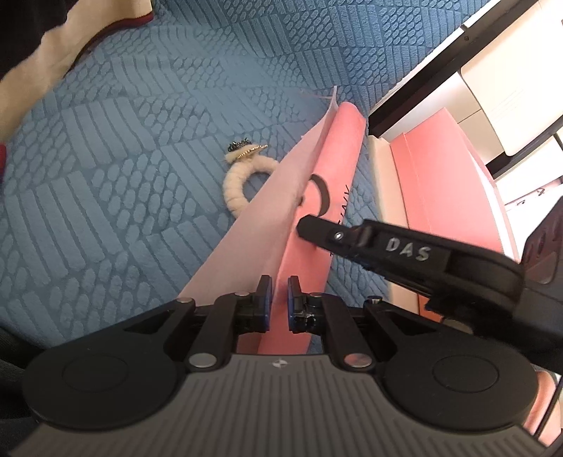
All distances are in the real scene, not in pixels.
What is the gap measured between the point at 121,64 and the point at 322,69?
0.27 m

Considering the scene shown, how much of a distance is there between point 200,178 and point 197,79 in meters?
0.12

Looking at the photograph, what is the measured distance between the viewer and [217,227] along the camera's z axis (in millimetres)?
191

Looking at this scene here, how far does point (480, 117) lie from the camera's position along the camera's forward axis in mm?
613

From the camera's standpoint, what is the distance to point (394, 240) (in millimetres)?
112

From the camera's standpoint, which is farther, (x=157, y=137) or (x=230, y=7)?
(x=230, y=7)

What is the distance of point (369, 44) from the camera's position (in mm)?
291

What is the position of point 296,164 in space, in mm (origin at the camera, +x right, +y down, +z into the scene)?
(11, -47, 208)

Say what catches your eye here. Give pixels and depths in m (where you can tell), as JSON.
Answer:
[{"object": "cover", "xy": [123, 158], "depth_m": 0.165}, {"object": "long pink pouch", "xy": [338, 148], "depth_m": 0.219}, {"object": "pale pink sheet", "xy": [253, 239]}, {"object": "cream fluffy ring", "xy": [243, 179]}, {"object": "pink box", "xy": [447, 183], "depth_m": 0.312}]

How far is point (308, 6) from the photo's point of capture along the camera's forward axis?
25.5 centimetres

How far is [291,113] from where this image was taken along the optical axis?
293 millimetres

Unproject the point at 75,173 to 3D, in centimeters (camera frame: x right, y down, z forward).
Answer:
(-14.1, -3.4, 14.0)

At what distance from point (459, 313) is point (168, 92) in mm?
273

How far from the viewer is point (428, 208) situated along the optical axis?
32.4 cm

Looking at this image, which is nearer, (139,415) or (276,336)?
(139,415)

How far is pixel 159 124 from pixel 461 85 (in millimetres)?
850

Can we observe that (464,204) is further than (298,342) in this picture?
Yes

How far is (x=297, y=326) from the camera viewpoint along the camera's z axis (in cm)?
10.0
